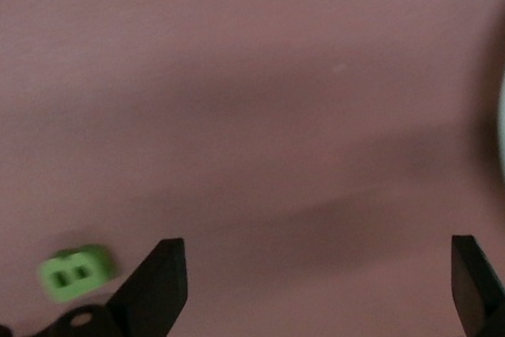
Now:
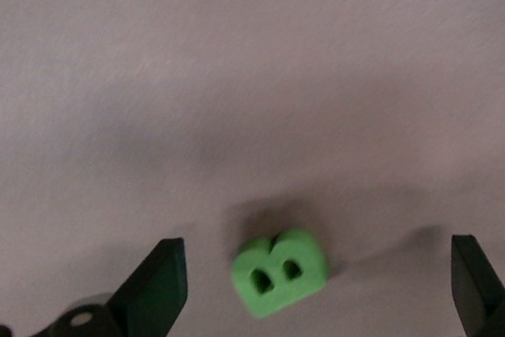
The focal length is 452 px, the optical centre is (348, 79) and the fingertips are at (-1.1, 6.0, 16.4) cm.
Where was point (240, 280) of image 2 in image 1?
[46, 277]
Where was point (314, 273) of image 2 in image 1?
[98, 275]
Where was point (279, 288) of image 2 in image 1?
[74, 284]
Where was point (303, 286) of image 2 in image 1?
[90, 283]
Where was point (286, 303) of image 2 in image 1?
[79, 293]
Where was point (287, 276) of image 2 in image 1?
[80, 276]
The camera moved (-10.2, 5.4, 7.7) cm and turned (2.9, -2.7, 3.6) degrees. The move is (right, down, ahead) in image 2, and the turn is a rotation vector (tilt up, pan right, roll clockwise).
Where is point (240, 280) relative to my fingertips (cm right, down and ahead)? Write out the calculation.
Same point in image 1: (46, 277)
Lens distortion: small
With the camera's turn undone = (46, 277) rotated by (-2.9, 2.7, -3.6) degrees = (82, 317)
Shift in x = 82 - 240 = -158 px
Pixels from centre = 82 - 348 = -266 px
Depth = (focal length · move right - pixels from centre · move ahead) / shift = (452 · (-10.2) - (-266) · 7.7) / (-158) = (-4610.4 - (-2048.2)) / (-158) = -2562.2 / (-158) = 16.2 cm
Right of the camera = (x - centre x) · depth / focal length = (240 - 348) · 16.2 / 452 = -3.9 cm
Down from the camera = (y - centre y) · depth / focal length = (280 - 79) · 16.2 / 452 = 7.2 cm
Offset = (right, down, depth) - fingertips = (-3.9, 7.2, 16.2) - (-1.1, 6.0, 16.4) = (-2.8, 1.2, -0.2) cm
Between the fingers? maybe
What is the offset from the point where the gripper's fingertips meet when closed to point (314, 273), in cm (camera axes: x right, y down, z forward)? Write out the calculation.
Same point in image 1: (98, 275)
Lens distortion: small
With the camera's turn undone = (98, 275) rotated by (-2.9, 2.7, -3.6) degrees = (133, 312)
Shift in x = 133 - 314 = -181 px
Pixels from centre = 133 - 348 = -215 px
Depth = (focal length · move right - pixels from centre · move ahead) / shift = (452 · (-10.2) - (-215) · 7.7) / (-181) = (-4610.4 - (-1655.5)) / (-181) = -2954.9 / (-181) = 16.3 cm
Right of the camera = (x - centre x) · depth / focal length = (314 - 348) · 16.3 / 452 = -1.2 cm
Down from the camera = (y - centre y) · depth / focal length = (273 - 79) · 16.3 / 452 = 7.0 cm
Offset = (right, down, depth) - fingertips = (-1.2, 7.0, 16.3) - (-1.1, 6.0, 16.4) = (-0.1, 1.0, -0.1) cm
Between the fingers? maybe
